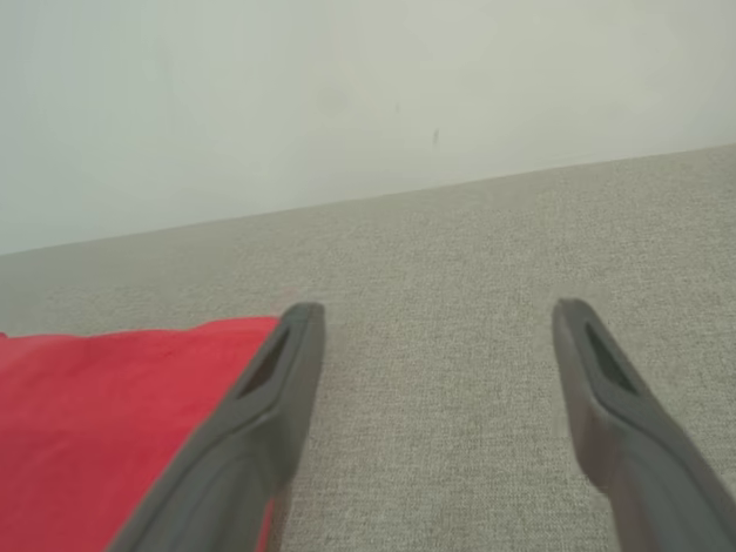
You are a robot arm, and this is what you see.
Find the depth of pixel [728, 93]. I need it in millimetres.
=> Roughly 531 millimetres.
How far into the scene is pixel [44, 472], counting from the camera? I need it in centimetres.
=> Roughly 23.1 centimetres.
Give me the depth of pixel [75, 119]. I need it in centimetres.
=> Roughly 73.1 centimetres.
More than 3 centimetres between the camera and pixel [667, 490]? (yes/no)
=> Yes.
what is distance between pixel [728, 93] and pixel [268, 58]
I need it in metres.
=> Roughly 0.474 metres.
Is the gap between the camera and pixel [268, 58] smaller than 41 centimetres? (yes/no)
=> No.
